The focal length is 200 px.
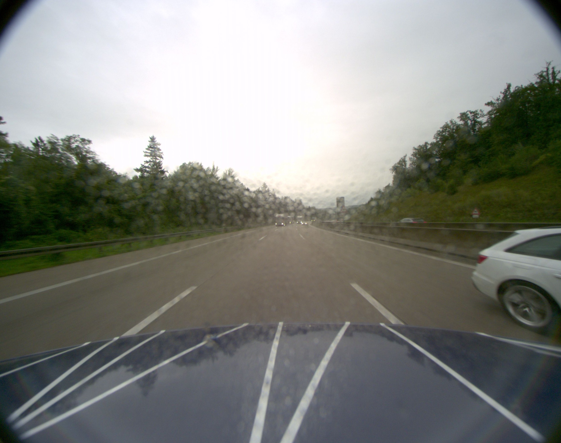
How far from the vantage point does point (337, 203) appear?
30.0 m

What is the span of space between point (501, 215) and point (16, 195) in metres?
48.4

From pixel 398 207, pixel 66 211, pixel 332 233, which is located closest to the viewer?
pixel 66 211

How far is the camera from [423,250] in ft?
15.0

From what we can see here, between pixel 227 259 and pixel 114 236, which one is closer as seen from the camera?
pixel 227 259

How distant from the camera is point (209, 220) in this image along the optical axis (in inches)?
1353

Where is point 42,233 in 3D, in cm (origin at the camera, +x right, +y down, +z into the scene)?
(-1529, 61, 1257)

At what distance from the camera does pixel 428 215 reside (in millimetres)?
43366

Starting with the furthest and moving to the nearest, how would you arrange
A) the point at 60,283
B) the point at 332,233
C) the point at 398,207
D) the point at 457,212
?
1. the point at 398,207
2. the point at 457,212
3. the point at 332,233
4. the point at 60,283

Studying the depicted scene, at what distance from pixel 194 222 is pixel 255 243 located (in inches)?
772

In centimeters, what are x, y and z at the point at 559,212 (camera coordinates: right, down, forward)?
(3082, -129, 2184)

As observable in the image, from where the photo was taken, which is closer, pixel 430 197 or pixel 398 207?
pixel 430 197

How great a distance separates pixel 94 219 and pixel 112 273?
1256 centimetres

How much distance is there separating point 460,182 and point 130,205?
2543 inches

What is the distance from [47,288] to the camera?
549 centimetres

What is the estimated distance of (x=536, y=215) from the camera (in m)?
23.7

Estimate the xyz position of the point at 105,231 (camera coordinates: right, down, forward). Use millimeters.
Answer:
(-13799, 635, 15472)

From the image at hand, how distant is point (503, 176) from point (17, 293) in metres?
59.6

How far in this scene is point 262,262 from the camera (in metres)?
8.17

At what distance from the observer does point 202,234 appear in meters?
24.9

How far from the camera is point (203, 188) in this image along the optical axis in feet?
131

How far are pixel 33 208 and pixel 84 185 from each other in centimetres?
437
